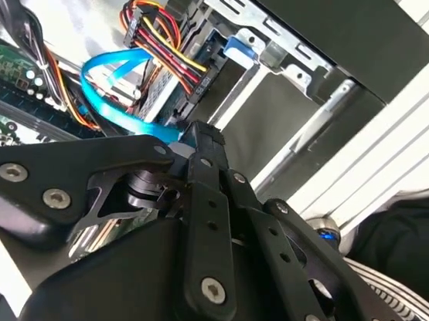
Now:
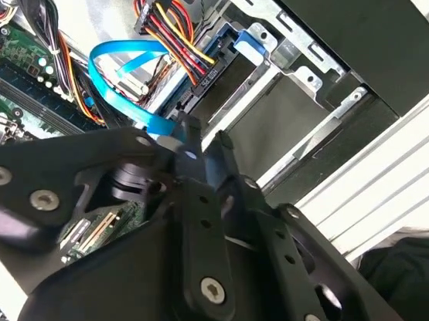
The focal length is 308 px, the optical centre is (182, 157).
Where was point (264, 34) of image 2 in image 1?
[252, 38]
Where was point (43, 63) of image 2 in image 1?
[31, 76]
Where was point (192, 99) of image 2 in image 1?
[187, 106]
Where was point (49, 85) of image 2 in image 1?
[40, 96]
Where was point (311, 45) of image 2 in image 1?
[298, 45]
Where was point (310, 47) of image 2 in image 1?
[297, 47]
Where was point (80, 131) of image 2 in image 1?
[77, 138]
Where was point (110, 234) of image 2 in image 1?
[117, 233]
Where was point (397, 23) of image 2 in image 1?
[378, 18]
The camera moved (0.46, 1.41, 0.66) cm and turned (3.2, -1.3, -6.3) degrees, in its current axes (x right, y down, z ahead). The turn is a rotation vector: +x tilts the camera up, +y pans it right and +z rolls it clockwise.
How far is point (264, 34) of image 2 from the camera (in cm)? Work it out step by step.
Same point in image 1: (252, 38)
Lens distortion: small
Without the rotation = (252, 38) rotated by (-3.2, 1.3, 6.3) degrees = (270, 65)
Disparity in y = 65 - 34 = 31 px
Pixels from centre = 65 - 157 = -92 px
Depth = (focal length × move down - pixels from centre × move ahead) / disparity = (308 × 1.41 - (-92) × 0.66) / 31 = (434.28 - (-60.72)) / 31 = 495 / 31 = 16.0 cm
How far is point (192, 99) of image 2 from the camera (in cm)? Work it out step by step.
Same point in image 1: (187, 106)
Lens distortion: small
Without the rotation = (187, 106) rotated by (-3.2, 1.3, 6.3) degrees = (199, 125)
Disparity in y = 125 - 99 = 26 px
Pixels from centre = 125 - 157 = -32 px
Depth = (focal length × move down - pixels from centre × move ahead) / disparity = (308 × 1.41 - (-32) × 0.66) / 26 = (434.28 - (-21.12)) / 26 = 455.4 / 26 = 17.5 cm
